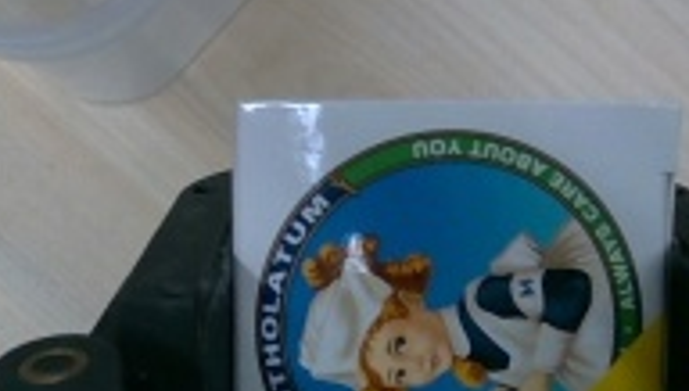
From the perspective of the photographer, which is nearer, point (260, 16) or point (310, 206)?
point (310, 206)

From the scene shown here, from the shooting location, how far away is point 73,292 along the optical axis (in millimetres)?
256

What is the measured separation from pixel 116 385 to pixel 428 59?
0.221m

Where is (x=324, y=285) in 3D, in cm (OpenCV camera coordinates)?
(-0.2, 0.9, 8.0)

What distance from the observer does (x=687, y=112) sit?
28.2 centimetres

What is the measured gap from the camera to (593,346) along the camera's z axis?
0.260ft

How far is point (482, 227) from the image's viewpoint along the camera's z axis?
8.0 cm

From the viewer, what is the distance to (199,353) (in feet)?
0.235

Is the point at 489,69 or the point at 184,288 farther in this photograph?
the point at 489,69

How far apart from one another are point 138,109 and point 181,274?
7.70 inches

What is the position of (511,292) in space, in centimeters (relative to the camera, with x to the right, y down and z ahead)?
(1.7, 1.0, 7.9)

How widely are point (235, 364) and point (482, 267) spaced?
0.089ft

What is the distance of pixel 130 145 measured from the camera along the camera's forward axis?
0.260m

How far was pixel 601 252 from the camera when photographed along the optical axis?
0.080 m

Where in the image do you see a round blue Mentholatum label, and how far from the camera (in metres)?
[453, 324], 0.079 metres

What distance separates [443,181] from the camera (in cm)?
8.0
